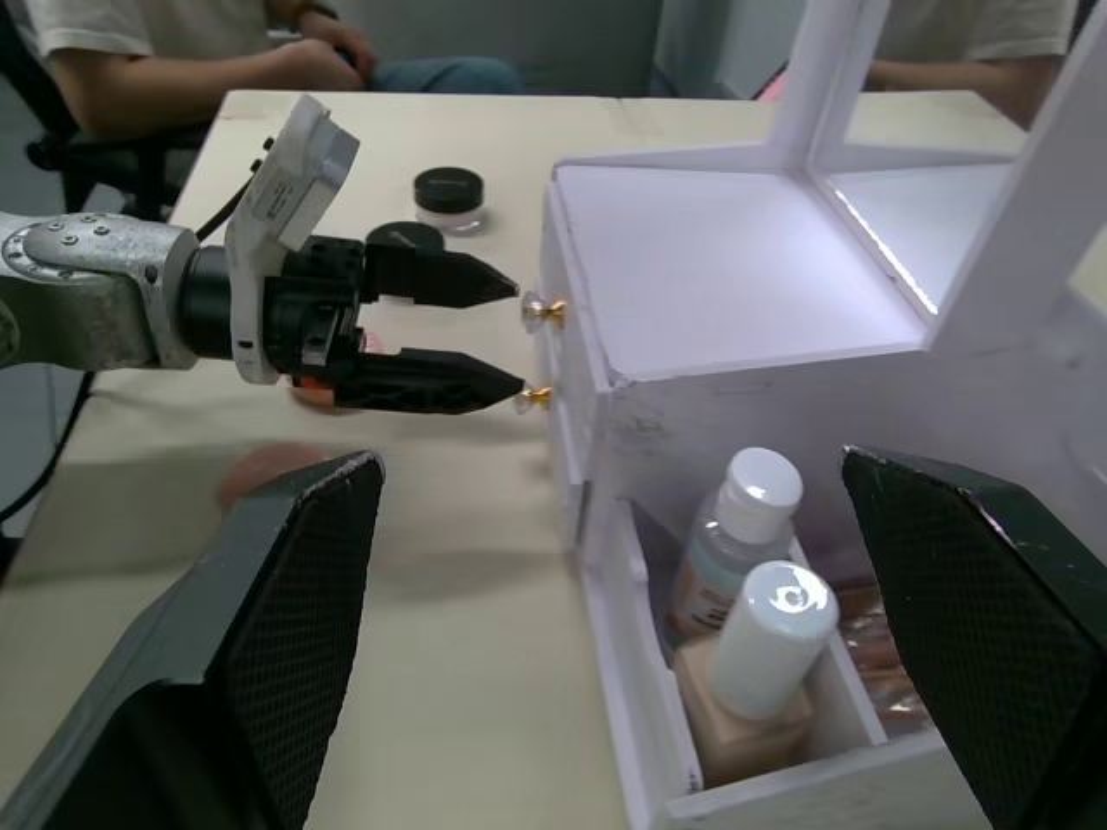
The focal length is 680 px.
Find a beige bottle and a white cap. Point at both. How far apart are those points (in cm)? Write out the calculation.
Beige bottle: pixel (739, 675), depth ≈ 18.4 cm
White cap: pixel (782, 621), depth ≈ 17.0 cm
Offset across the image ≈ 2.0 cm
Depth offset = 18.4 - 17.0 = 1.4 cm
Straight-line distance = √(offset across the image² + depth offset²) = √(2.0² + 1.4²) = 2.4 cm
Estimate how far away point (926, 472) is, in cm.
8.4
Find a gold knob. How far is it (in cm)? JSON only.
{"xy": [540, 306], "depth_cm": 32.5}
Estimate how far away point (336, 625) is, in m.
0.080
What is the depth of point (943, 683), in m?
0.078
